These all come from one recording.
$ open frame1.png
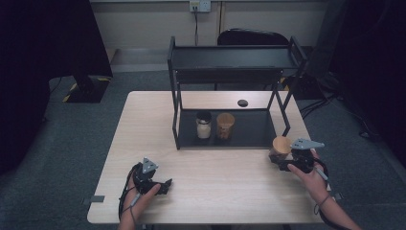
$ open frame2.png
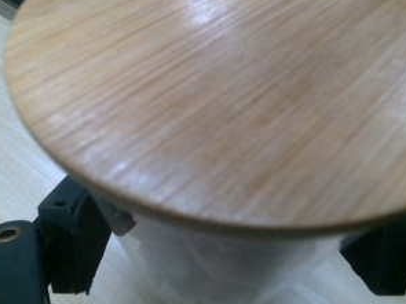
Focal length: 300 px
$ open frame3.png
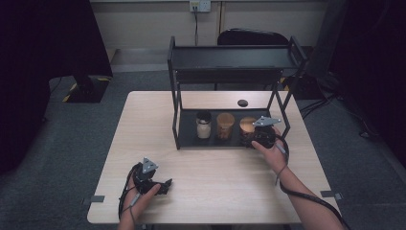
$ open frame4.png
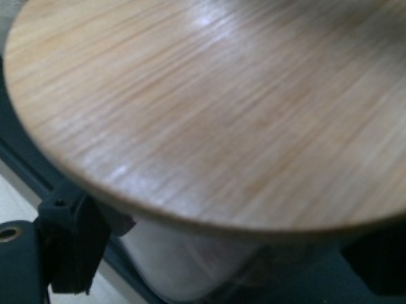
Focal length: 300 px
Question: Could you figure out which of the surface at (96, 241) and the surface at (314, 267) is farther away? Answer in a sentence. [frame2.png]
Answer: Of the two, the surface at (96, 241) and the surface at (314, 267), the farther is the surface at (314, 267).

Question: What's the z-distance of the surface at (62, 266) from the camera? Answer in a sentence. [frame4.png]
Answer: The estimated depth of the surface at (62, 266) from the camera is 6.8 cm.

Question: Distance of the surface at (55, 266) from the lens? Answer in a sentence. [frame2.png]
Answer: Measured from the camera, the surface at (55, 266) is 6.7 cm away.

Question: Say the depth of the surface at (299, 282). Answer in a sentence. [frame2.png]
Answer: As far as I can tell, the surface at (299, 282) is 13.1 cm from the camera.

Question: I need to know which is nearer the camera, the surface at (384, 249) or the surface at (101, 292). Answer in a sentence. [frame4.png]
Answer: Of the two, the surface at (384, 249) and the surface at (101, 292), the one nearest the camera is the surface at (384, 249).

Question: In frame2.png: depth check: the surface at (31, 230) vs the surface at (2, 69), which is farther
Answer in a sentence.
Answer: Between the surface at (31, 230) and the surface at (2, 69), the one lying at greater depth is the surface at (2, 69).

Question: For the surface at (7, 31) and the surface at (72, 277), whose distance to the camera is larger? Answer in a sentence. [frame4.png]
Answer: Out of the surface at (7, 31) and the surface at (72, 277), the one further from the camera is the surface at (7, 31).

